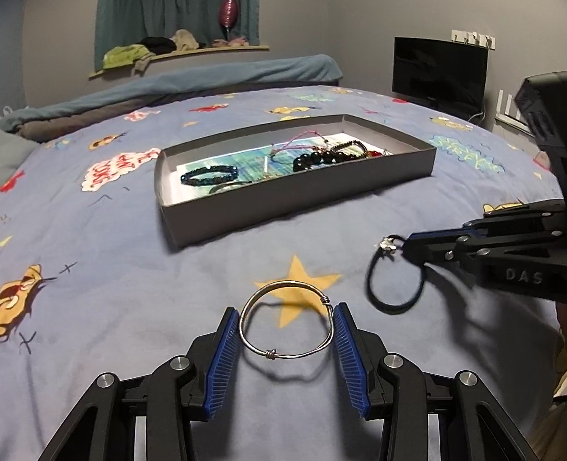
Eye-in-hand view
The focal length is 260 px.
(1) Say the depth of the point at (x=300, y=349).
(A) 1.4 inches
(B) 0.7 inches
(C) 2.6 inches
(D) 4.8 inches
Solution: D
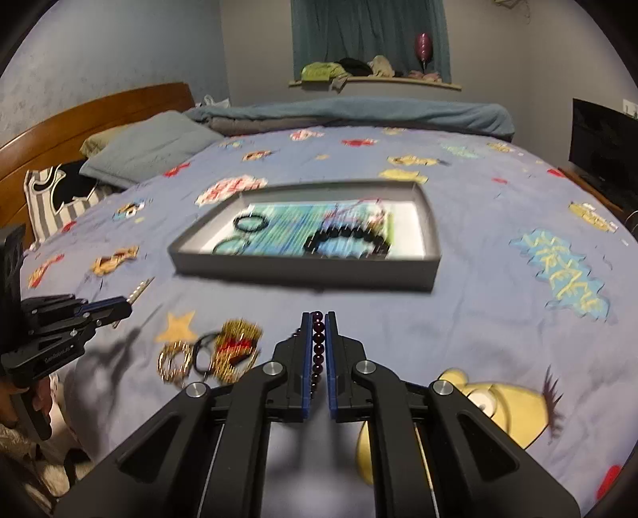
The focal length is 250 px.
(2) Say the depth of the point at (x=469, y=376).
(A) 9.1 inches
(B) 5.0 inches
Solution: B
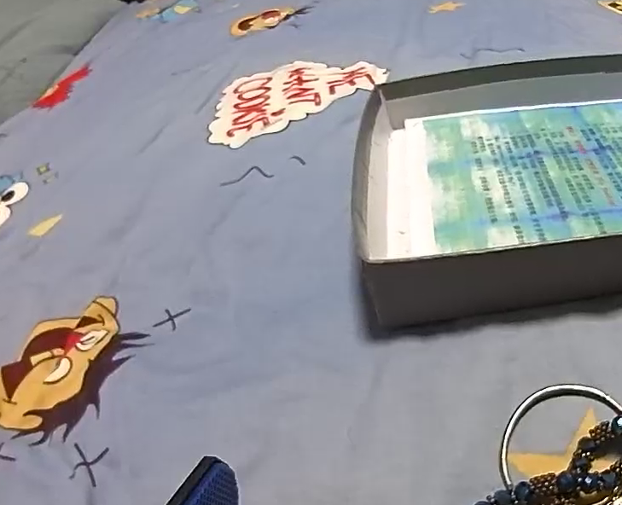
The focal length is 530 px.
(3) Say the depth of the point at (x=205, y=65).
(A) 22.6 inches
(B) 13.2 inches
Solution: A
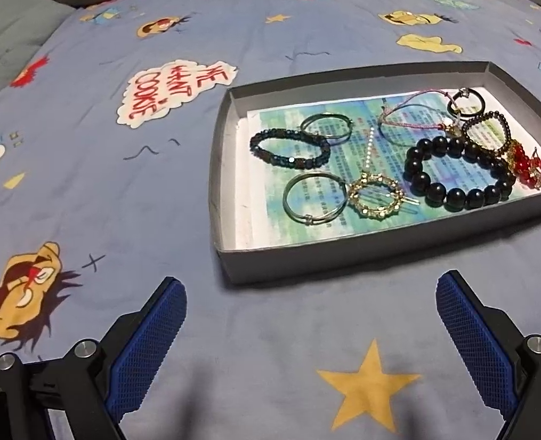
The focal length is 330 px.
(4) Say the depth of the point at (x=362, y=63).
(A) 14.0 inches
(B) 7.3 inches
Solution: A
